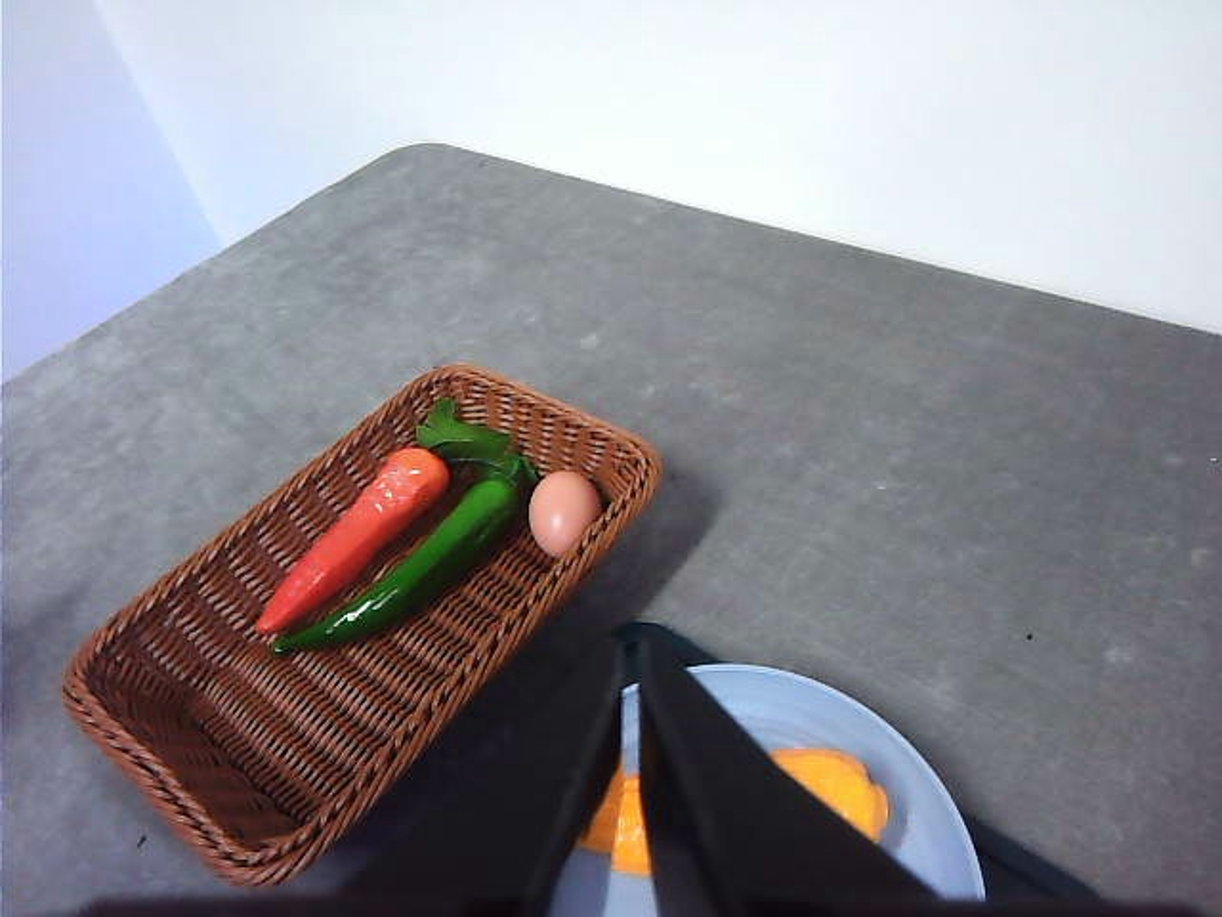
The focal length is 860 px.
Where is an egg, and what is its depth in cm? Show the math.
Pixel: (564, 512)
Edge pixels: (533, 538), (590, 482)
Size in the image = sqrt((590 - 533)**2 + (538 - 482)**2) = 80 px
Actual size ~ 4.6 cm
Depth = focal length * actual size / size in the image = 860 * 4.6 / 80 = 49.4 cm
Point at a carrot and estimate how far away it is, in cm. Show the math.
Pixel: (354, 541)
Edge pixels: (261, 631), (437, 455)
Size in the image = sqrt((437 - 261)**2 + (631 - 455)**2) = 249 px
Actual size ~ 13.8 cm
Depth = focal length * actual size / size in the image = 860 * 13.8 / 249 = 47.7 cm
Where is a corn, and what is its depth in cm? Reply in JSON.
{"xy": [835, 784], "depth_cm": 35.8}
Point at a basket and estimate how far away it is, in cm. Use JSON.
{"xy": [193, 734], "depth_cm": 45.1}
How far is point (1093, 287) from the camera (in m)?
0.621
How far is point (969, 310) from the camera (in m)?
0.636
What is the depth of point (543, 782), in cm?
8.1
